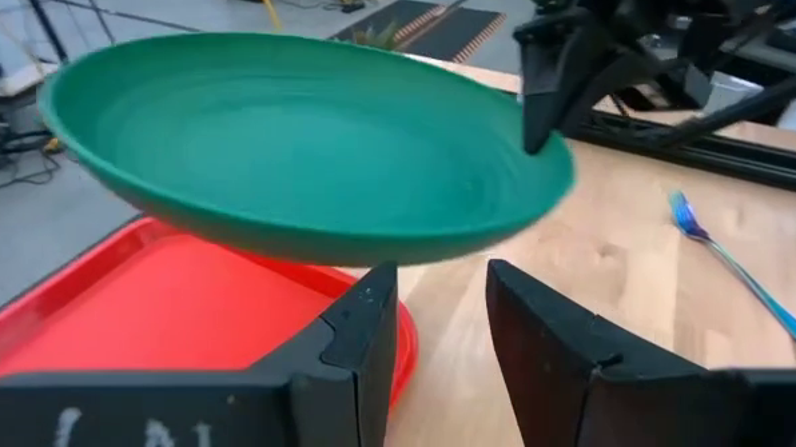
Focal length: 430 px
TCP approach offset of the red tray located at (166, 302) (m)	0.27
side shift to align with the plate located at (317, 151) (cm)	left 6
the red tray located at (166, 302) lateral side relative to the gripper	left
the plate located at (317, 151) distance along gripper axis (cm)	16
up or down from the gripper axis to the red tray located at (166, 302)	down
